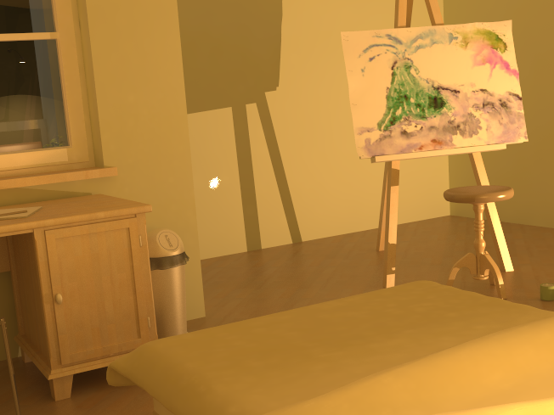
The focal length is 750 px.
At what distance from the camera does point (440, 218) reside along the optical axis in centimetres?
649

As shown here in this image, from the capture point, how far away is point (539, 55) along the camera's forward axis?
18.5 ft

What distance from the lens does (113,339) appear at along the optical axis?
2976 millimetres

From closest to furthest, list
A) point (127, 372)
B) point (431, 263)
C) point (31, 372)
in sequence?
point (127, 372) < point (31, 372) < point (431, 263)

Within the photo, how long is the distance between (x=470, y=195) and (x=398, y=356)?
2093 mm

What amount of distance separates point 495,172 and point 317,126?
149 centimetres

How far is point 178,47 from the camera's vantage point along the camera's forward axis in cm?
375

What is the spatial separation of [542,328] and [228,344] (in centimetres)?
82

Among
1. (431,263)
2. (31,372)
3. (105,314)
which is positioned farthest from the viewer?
(431,263)

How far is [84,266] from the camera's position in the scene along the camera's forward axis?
2.89m

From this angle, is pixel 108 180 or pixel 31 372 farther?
pixel 108 180

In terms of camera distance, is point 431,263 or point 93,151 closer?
point 93,151

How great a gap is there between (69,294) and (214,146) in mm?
2704

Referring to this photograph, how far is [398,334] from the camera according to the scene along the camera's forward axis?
209 centimetres

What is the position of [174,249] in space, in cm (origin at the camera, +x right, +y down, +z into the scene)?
(-48, 20, 351)

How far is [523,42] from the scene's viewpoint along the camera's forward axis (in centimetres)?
573

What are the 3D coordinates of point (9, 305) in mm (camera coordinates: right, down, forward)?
(-1243, 458, 3418)

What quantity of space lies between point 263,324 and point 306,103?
3.72 metres

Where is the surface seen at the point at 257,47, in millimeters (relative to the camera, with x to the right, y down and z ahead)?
(-149, -1168, 5540)

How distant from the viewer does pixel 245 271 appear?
497 cm

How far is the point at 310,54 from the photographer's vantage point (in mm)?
5779

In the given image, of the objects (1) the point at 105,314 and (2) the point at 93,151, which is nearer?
(1) the point at 105,314

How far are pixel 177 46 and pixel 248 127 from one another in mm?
1853
